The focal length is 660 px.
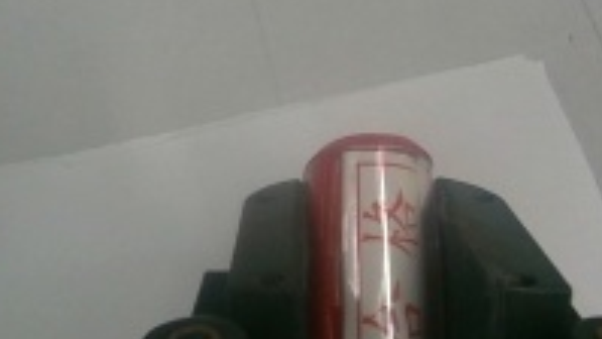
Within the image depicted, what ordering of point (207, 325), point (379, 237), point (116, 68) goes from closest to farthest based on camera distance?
point (207, 325) → point (379, 237) → point (116, 68)

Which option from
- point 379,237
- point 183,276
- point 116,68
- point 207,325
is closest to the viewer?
point 207,325

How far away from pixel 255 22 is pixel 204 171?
4.7 cm

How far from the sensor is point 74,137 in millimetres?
167

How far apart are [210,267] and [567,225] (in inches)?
3.41

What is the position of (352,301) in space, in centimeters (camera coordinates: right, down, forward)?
(0.7, 1.9, 9.2)

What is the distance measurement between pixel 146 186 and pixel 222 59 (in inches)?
1.62

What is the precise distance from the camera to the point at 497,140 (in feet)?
0.547

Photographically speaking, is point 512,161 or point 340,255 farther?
point 512,161

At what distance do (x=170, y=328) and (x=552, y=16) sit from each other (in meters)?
0.154

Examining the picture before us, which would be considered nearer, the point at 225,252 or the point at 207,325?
the point at 207,325

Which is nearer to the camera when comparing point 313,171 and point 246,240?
point 246,240

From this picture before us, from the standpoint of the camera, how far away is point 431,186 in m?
0.109

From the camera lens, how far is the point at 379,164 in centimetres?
10.3

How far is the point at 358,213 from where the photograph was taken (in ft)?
0.320

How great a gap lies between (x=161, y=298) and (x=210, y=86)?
0.057 meters

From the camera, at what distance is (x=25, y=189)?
16.1 cm

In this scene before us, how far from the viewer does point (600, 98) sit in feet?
0.579

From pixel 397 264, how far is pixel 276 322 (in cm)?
2.5

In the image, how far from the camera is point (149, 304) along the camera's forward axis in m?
0.149

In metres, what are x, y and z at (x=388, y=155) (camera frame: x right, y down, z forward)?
(0.014, -0.002, 0.104)

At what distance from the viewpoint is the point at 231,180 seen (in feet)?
0.526

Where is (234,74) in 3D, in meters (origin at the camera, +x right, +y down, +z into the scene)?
(-0.018, -0.025, 0.176)
